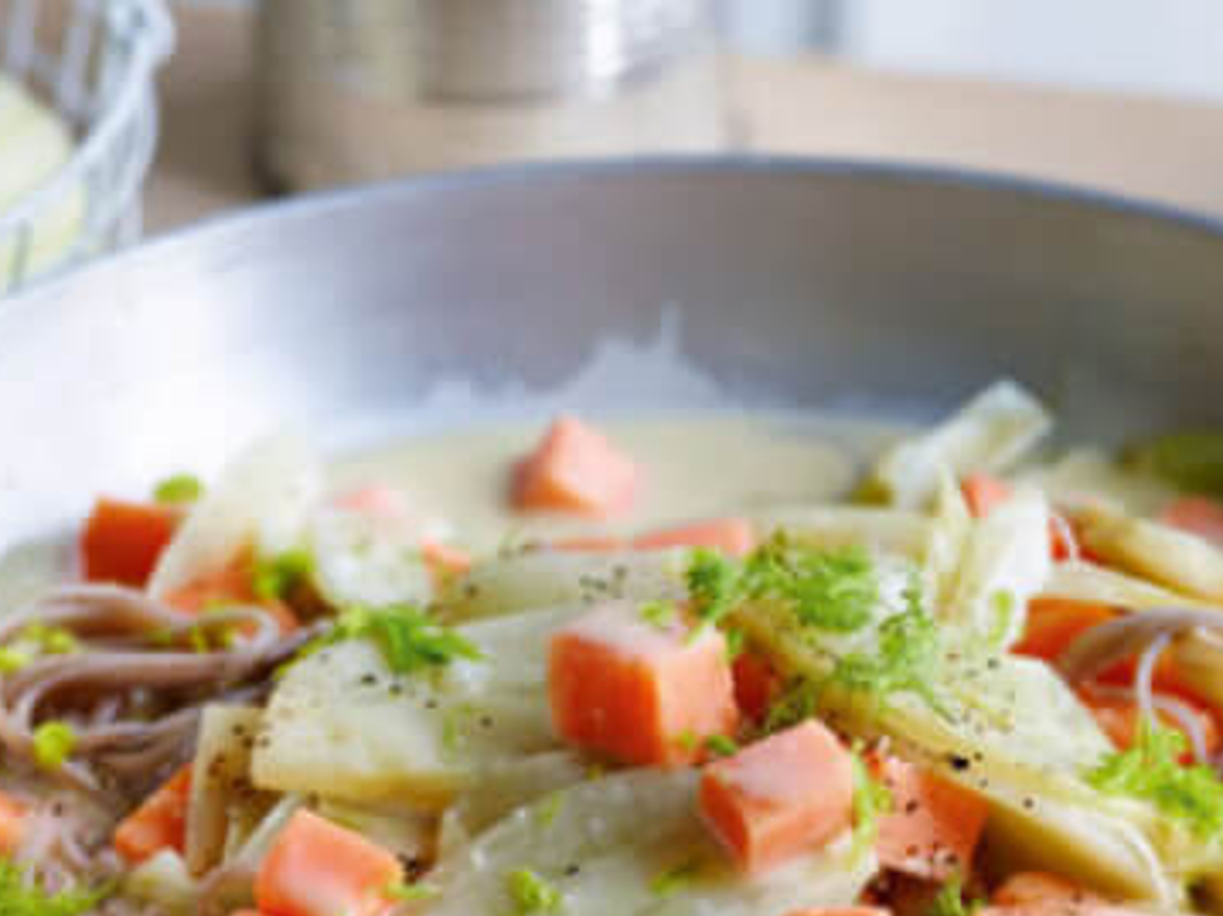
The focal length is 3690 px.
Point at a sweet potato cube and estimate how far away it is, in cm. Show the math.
Location: (638, 686)
Opposite edges: (550, 665), (737, 713)
Span in pixels = sqrt((737 - 550)**2 + (713 - 665)**2) = 193 px
Real span ~ 2.8 cm
Distance from the camera = focal length * real span / span in pixels = 3690 * 2.8 / 193 = 53.5 cm
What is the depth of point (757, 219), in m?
0.715
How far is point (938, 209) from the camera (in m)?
0.710
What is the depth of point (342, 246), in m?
0.698
